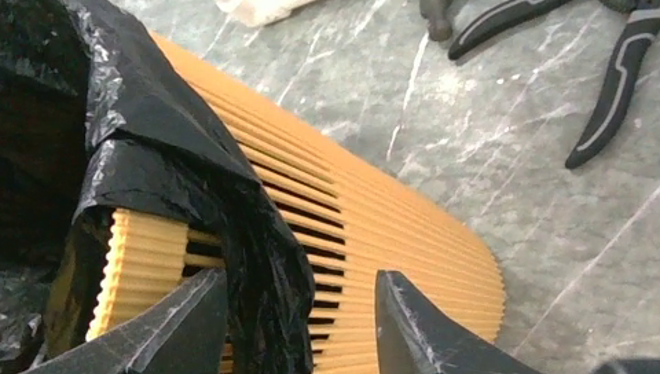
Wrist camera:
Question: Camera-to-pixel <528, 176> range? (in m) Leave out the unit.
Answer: 0.385

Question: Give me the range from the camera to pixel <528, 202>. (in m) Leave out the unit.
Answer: 0.381

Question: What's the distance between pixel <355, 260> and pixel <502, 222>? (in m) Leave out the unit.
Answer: 0.199

